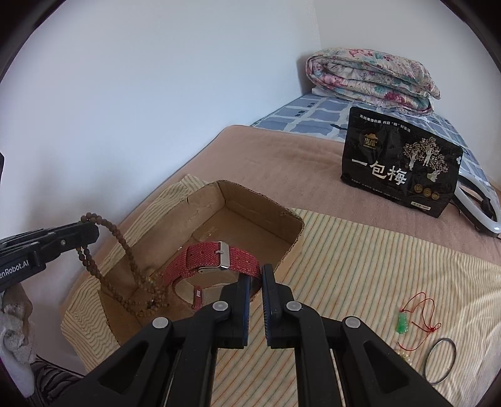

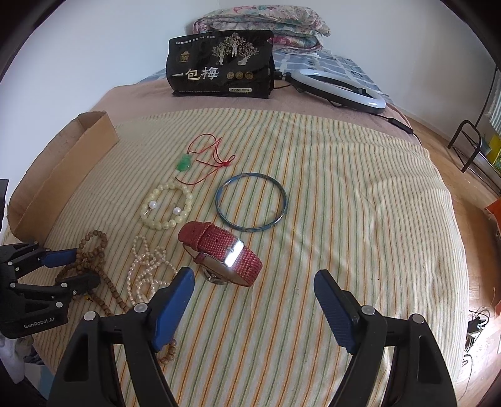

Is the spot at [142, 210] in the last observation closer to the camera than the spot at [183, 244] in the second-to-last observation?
Yes
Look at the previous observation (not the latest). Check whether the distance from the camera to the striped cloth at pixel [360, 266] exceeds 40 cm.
No
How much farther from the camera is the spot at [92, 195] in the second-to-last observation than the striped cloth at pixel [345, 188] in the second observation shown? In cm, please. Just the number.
10.8
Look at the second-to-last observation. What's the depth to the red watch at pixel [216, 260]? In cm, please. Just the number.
10.1
